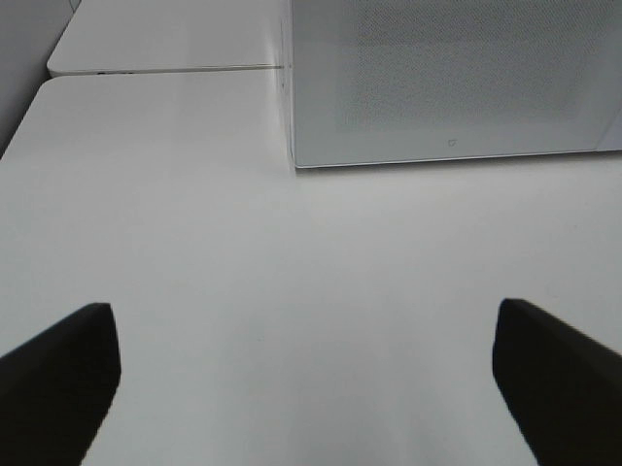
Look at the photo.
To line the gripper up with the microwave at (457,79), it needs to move 13 centimetres to the right.
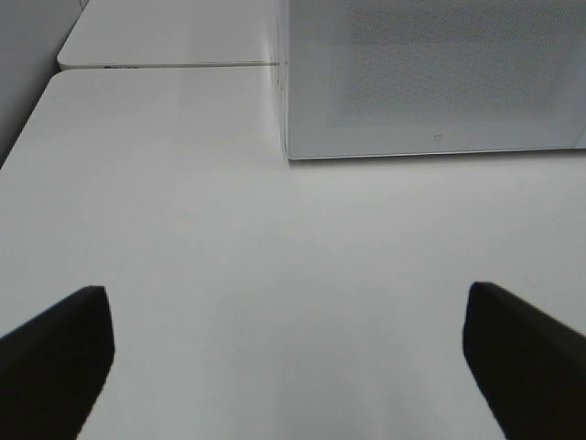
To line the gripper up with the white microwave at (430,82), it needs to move 14 centimetres to the right.
